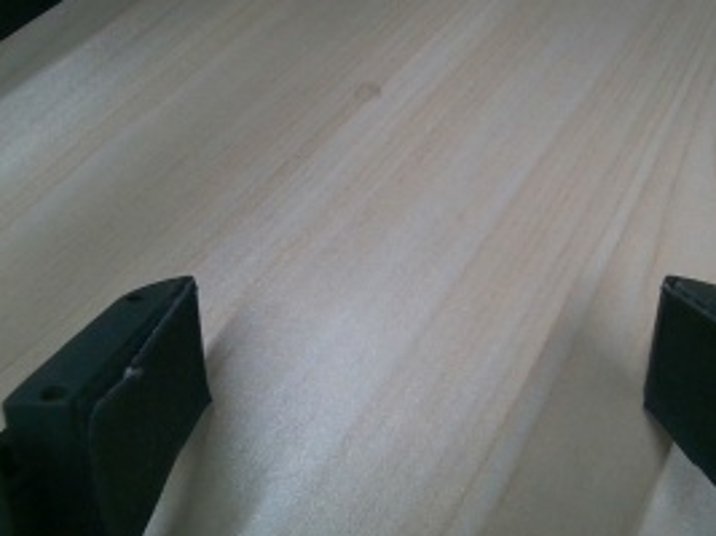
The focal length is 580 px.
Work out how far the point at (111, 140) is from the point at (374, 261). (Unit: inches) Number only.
2.6
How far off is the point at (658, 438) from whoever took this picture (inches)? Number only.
3.9
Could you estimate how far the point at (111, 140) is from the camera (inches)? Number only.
5.2
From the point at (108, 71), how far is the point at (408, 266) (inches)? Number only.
3.5
